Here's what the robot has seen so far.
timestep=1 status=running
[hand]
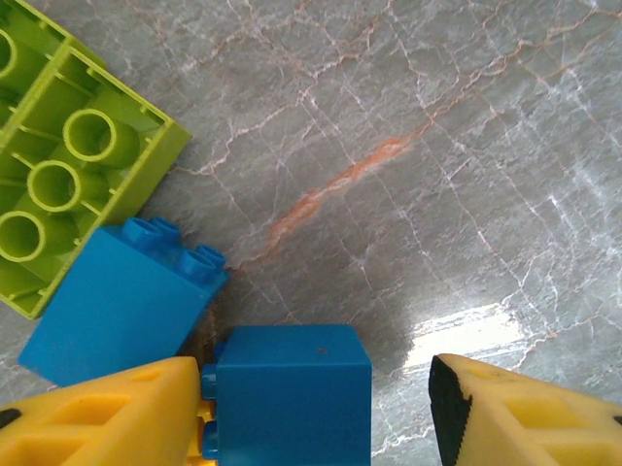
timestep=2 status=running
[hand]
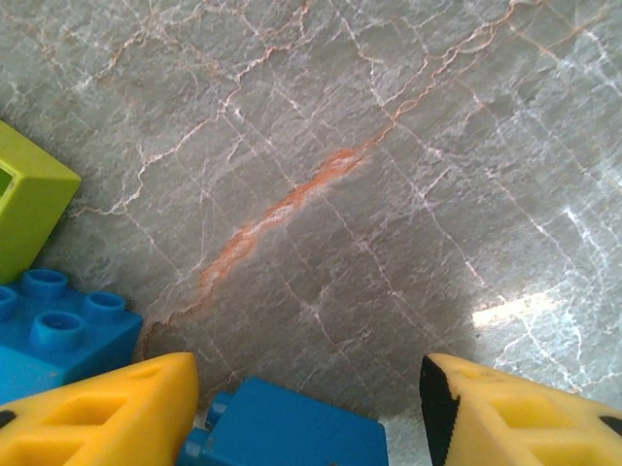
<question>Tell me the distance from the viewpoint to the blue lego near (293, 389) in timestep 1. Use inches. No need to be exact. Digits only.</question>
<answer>4</answer>
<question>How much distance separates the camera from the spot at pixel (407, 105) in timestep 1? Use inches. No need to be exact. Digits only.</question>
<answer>5</answer>
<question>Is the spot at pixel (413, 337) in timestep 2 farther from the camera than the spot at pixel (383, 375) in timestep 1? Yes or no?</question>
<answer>No</answer>
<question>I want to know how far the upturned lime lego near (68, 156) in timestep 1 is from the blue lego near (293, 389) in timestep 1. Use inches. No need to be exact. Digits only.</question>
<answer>3</answer>
